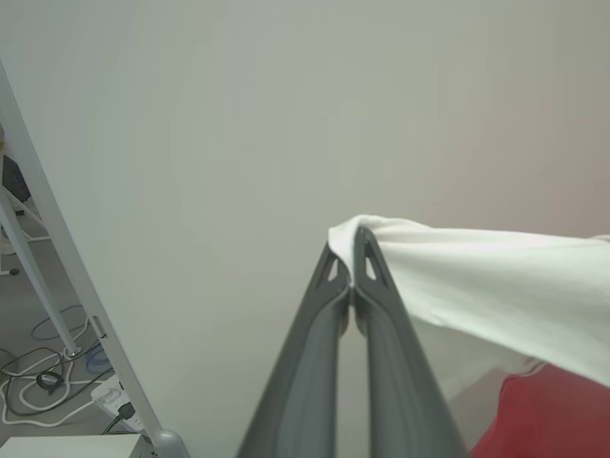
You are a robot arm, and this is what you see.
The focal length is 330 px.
Operator: Could you check which is nearer to the camera, pixel <73, 313> or pixel <556, 226>?
Robot: Pixel <556, 226> is closer to the camera.
Operator: How far off is pixel <300, 136> from whoever took this picture? (in cm)
Robot: I'd estimate 26.9 cm.
Operator: What depth does the camera see pixel <50, 356> at? (in cm)
Robot: I'd estimate 102.9 cm.
Operator: what depth is pixel <501, 114> at
(in cm)
Robot: I'd say 23.7 cm.
Operator: What's the camera depth reading for pixel <385, 77>? (in cm)
Robot: About 23.9 cm from the camera.
